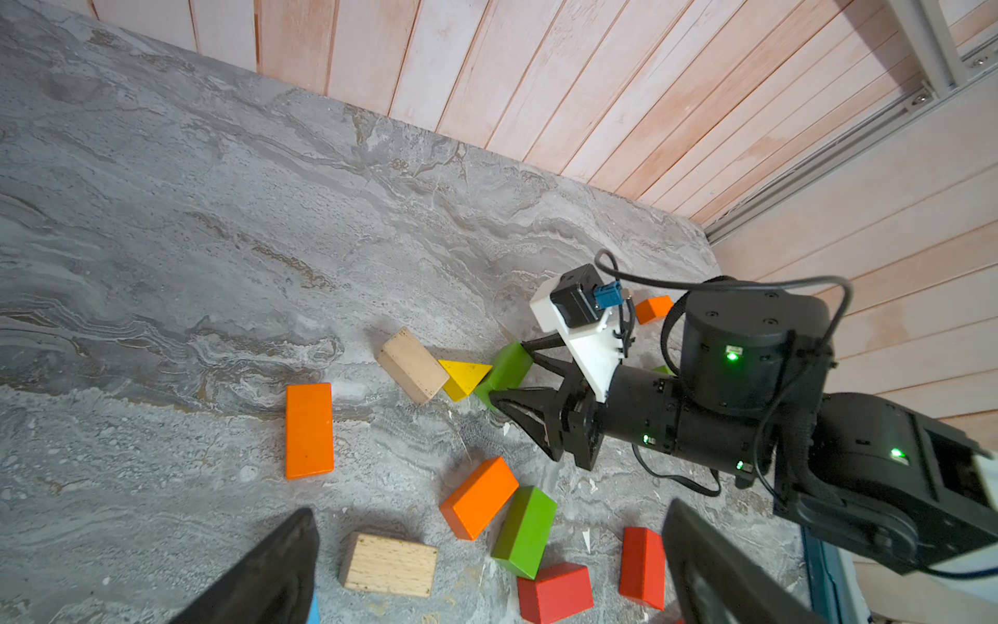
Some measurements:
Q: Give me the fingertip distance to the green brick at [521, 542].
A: Roughly 225 mm.
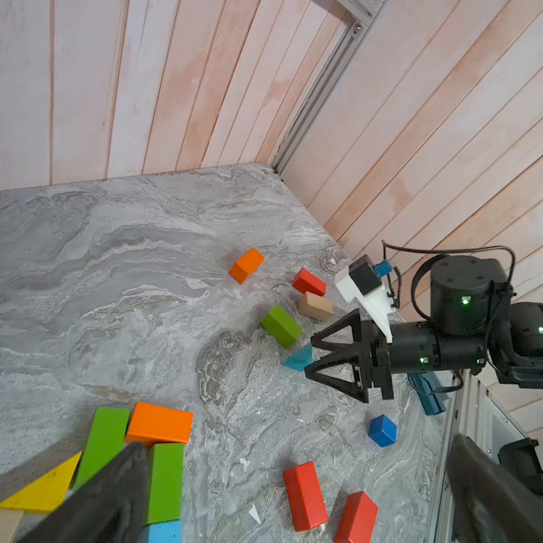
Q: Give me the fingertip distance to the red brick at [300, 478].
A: Roughly 310 mm.
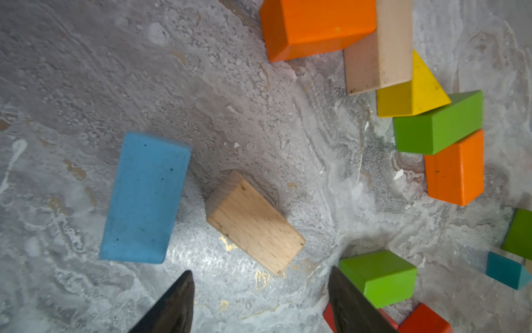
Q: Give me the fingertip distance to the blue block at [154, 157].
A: Roughly 75 mm.
